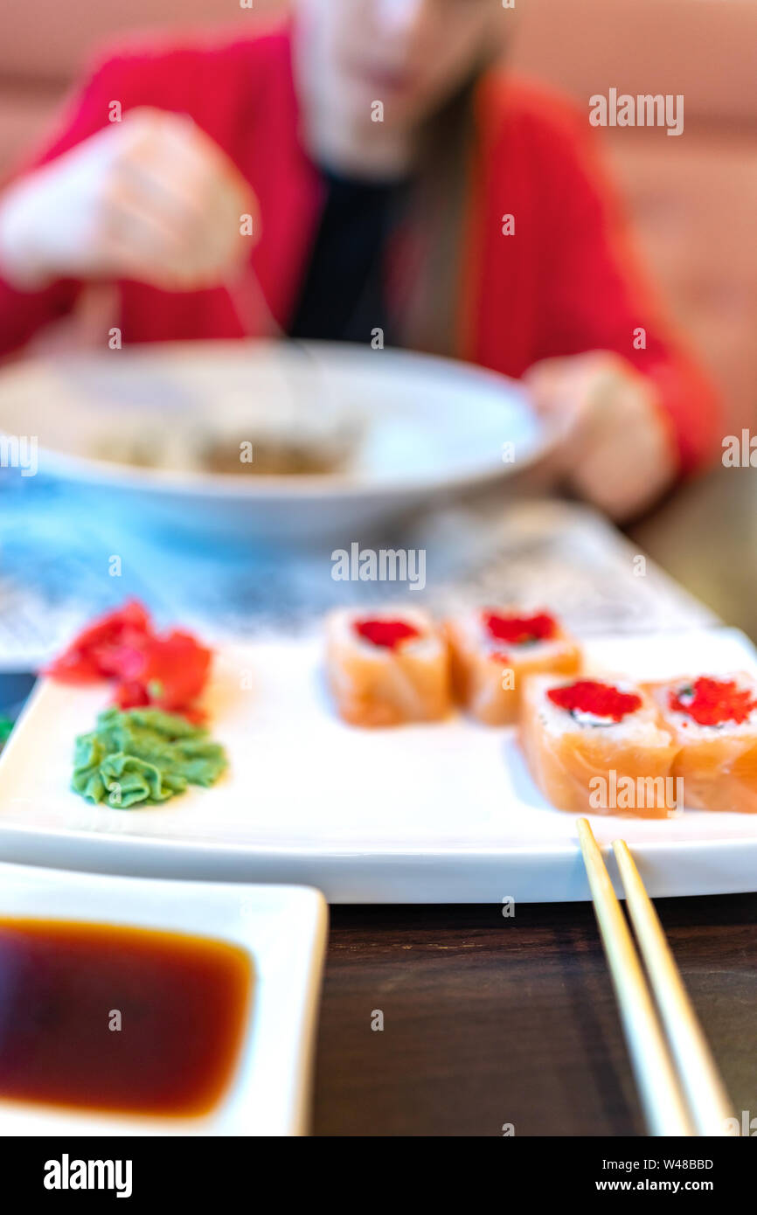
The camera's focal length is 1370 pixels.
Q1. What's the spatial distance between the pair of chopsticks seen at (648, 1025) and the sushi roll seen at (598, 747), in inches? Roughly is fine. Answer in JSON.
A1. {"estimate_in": 4}

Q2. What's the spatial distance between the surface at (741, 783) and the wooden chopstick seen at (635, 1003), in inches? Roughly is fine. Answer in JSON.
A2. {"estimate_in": 4}

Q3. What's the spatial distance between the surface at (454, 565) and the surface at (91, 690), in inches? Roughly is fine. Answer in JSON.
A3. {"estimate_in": 8}

